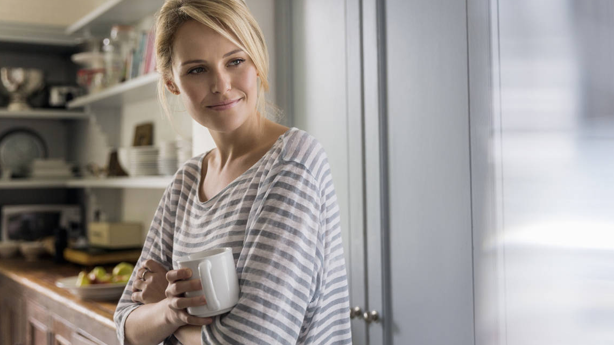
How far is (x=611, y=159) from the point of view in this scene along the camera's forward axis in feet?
3.07

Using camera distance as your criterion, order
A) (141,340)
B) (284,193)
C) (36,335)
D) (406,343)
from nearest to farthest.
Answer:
1. (284,193)
2. (141,340)
3. (406,343)
4. (36,335)

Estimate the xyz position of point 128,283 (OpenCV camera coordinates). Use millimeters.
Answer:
(-351, 219, 1215)

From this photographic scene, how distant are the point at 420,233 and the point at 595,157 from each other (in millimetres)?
428

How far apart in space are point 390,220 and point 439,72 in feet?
1.13

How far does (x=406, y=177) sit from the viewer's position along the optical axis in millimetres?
1323

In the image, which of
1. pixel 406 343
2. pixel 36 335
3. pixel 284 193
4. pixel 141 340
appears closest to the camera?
pixel 284 193

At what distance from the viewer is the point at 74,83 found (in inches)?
147

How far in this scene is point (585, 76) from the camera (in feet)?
3.17

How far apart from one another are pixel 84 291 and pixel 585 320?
167cm

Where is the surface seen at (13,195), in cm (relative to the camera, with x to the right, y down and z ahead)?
(-170, 13, 358)

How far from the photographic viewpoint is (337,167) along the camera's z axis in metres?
1.50

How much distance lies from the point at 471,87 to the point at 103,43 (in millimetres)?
2253

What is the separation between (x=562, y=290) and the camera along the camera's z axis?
102cm

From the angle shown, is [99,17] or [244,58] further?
[99,17]

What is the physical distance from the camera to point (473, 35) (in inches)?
45.9

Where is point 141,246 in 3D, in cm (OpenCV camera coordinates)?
(-77, 34, 285)

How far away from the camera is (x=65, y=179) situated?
346 cm

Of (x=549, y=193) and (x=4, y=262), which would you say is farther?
(x=4, y=262)

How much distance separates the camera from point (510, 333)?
1.10m

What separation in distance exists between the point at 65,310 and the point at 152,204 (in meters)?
0.75

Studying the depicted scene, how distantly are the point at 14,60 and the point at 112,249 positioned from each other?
1516 mm

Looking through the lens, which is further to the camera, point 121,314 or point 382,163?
point 382,163
